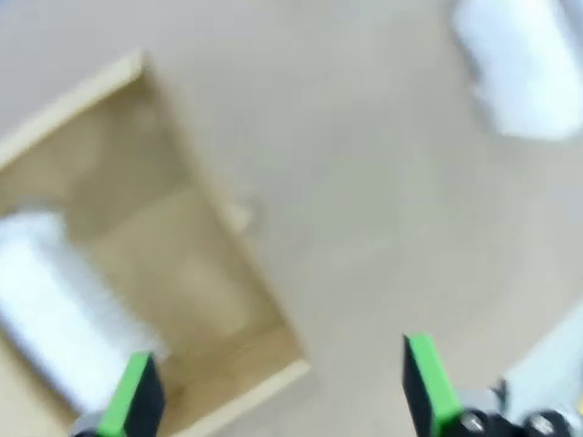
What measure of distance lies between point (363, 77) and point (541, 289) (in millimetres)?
325

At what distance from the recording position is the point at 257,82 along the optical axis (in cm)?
34.8

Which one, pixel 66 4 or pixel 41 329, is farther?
pixel 66 4

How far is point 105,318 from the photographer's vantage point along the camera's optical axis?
0.945 feet

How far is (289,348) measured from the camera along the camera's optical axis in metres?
0.325

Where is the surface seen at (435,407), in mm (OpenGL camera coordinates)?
(37, -48, -102)

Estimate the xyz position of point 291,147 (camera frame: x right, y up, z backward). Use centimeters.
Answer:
(0.0, 5.9, -36.4)

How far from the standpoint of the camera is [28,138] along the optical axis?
23.1cm

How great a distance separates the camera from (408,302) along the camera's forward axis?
41.7 centimetres

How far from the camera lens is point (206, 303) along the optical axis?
14.40 inches

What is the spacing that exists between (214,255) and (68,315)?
133 millimetres

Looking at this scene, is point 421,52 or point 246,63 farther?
point 421,52

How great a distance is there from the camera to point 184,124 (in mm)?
340

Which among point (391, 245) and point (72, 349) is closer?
point (72, 349)

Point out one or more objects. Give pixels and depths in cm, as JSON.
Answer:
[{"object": "box", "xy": [212, 284], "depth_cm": 36.5}]

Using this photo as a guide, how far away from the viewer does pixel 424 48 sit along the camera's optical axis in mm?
378

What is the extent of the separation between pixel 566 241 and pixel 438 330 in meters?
0.203

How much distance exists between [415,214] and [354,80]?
0.135 metres
